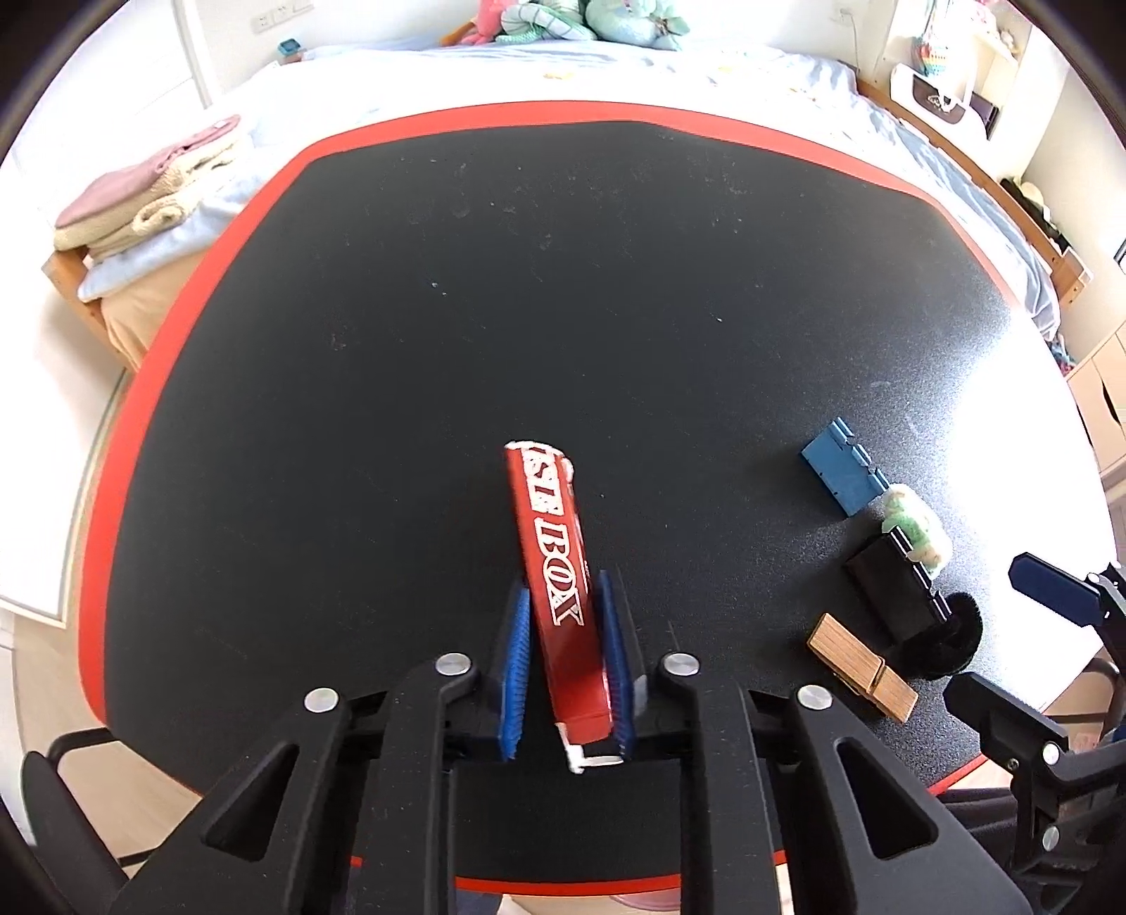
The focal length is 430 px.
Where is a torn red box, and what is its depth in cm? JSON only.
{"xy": [541, 474], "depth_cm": 11.9}
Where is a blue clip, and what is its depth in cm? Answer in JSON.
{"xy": [842, 462], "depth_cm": 13.2}
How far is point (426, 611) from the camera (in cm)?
12.4
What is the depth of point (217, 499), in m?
0.14
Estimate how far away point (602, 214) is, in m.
0.20
